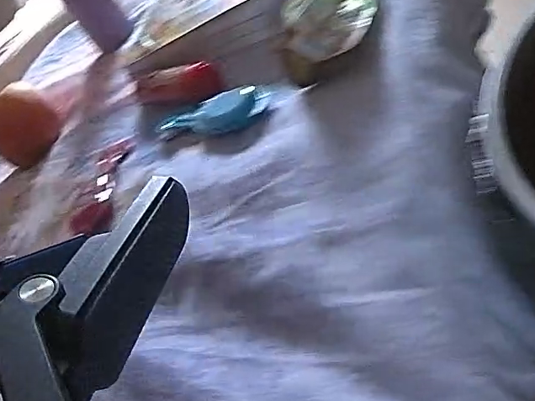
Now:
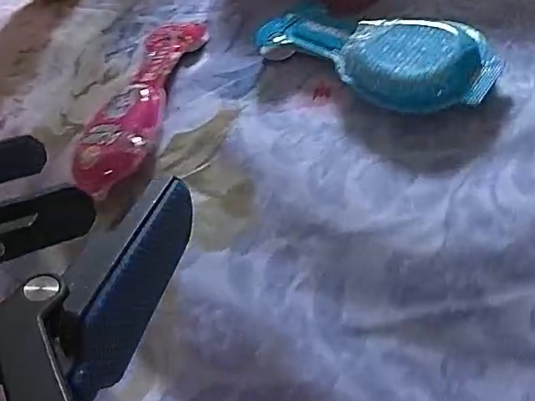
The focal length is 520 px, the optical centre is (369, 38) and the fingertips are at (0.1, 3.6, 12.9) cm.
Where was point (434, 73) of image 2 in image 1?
[235, 107]
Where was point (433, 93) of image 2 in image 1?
[237, 116]
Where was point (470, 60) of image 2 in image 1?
[251, 96]
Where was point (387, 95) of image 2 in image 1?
[217, 126]
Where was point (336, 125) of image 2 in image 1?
[202, 151]
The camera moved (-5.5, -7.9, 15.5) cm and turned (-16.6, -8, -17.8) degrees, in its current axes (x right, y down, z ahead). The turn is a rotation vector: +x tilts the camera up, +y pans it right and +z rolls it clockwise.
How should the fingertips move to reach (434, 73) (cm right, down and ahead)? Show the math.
In image 1: (235, 107)
Lens distortion: small
Without the rotation = (235, 107) rotated by (16.6, 8, 17.8) degrees = (317, -75)
Parallax in y = -75 - 73 = -148 px
Pixels from centre = -75 - 38 = -113 px
Depth = (focal length * move down - pixels from centre * move ahead) / parallax = (520 * (-7.9) - (-113) * 15.5) / (-148) = (-4108 - (-1751.5)) / (-148) = -2356.5 / (-148) = 15.9 cm
Right of the camera = (x - centre x) * depth / focal length = (434 - 369) * 15.9 / 520 = 2.0 cm
Down from the camera = (y - centre y) * depth / focal length = (73 - 38) * 15.9 / 520 = 1.1 cm
From the fingertips = (right, down, depth) - fingertips = (2.0, 1.1, 15.9) - (0.1, 3.6, 12.9) = (1.9, -2.5, 3.0) cm
Between the fingers? no
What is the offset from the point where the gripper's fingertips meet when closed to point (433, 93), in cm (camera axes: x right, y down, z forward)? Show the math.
In image 1: (237, 116)
Lens distortion: small
Without the rotation = (237, 116) rotated by (16.6, 8, 17.8) degrees = (317, -66)
Parallax in y = -66 - 93 = -159 px
Pixels from centre = -66 - 38 = -104 px
Depth = (focal length * move down - pixels from centre * move ahead) / parallax = (520 * (-7.9) - (-104) * 15.5) / (-159) = (-4108 - (-1612)) / (-159) = -2496 / (-159) = 15.7 cm
Right of the camera = (x - centre x) * depth / focal length = (433 - 369) * 15.7 / 520 = 1.9 cm
Down from the camera = (y - centre y) * depth / focal length = (93 - 38) * 15.7 / 520 = 1.7 cm
From the fingertips = (right, down, depth) - fingertips = (1.9, 1.7, 15.7) - (0.1, 3.6, 12.9) = (1.8, -1.9, 2.8) cm
Between the fingers? no
